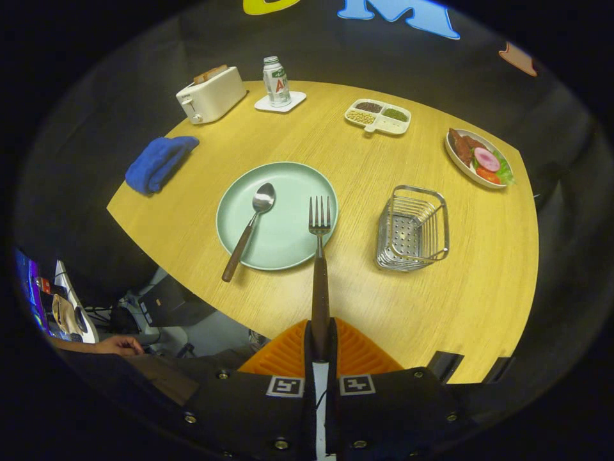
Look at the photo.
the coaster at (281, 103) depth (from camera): 20 inches
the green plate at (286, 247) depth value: 13 inches
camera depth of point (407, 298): 11 inches
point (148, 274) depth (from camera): 44 inches
